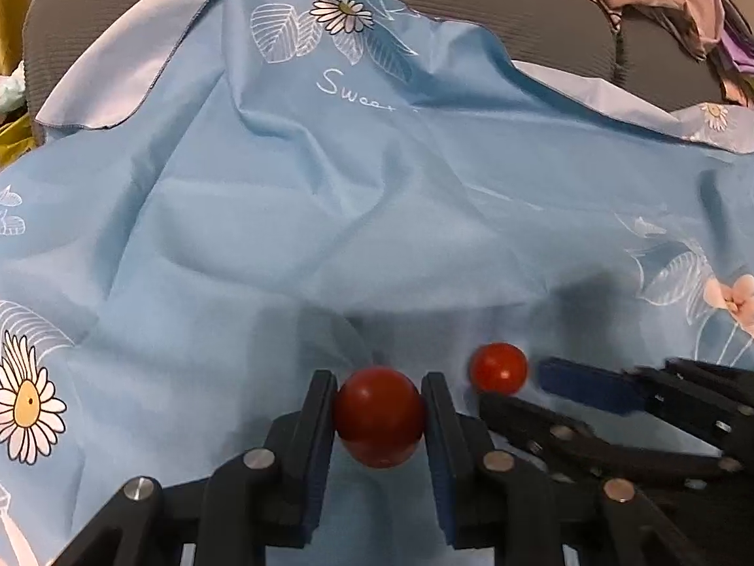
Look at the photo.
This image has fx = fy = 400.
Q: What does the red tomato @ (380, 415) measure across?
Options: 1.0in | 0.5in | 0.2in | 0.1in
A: 1.0in
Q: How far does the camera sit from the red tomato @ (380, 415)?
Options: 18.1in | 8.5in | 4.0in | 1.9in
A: 4.0in
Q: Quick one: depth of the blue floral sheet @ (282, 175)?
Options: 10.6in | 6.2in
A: 10.6in
